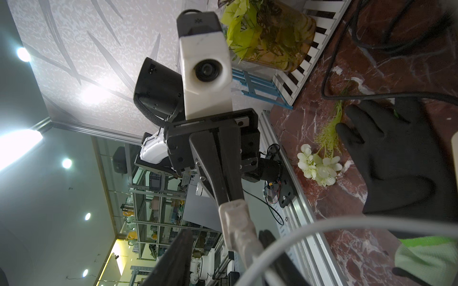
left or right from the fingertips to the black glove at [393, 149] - Right.
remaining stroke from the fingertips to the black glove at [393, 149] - 5.2 inches.
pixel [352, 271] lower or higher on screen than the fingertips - Lower.
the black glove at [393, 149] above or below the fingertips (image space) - Above.
